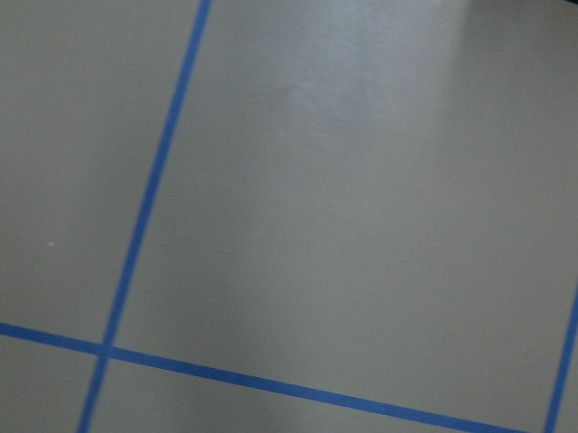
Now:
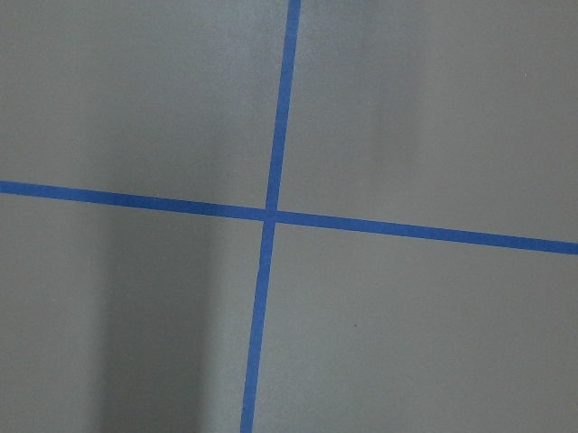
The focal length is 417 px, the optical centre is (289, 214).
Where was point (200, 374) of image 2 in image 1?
out of view
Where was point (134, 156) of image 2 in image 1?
[405, 369]
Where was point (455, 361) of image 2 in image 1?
out of view
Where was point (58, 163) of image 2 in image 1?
[337, 370]
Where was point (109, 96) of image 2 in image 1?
[390, 311]
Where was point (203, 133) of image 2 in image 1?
[469, 354]
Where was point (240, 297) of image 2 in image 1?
out of view
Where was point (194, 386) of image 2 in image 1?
out of view
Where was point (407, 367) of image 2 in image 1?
out of view
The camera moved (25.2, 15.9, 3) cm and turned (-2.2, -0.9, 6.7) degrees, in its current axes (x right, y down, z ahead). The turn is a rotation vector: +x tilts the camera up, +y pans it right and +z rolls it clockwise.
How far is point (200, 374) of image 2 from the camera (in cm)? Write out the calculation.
In image 1: out of view, so can't triangulate
Depth by eye ≈ 34.7 cm
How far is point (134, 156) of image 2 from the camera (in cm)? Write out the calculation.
In image 1: (405, 369)
Lens distortion: small
Corrected for the turn = (405, 369) rotated by (2.2, 0.9, -6.7) degrees = (427, 337)
Shift in x = 427 − 134 = 293 px
Pixels from centre = 427 − 289 = 138 px
Depth = (focal length × move right − pixels from centre × move ahead) / shift = (417 × 25.2 − 138 × 3) / 293 = (10508.4 − 414) / 293 = 10094.4 / 293 = 34.5 cm
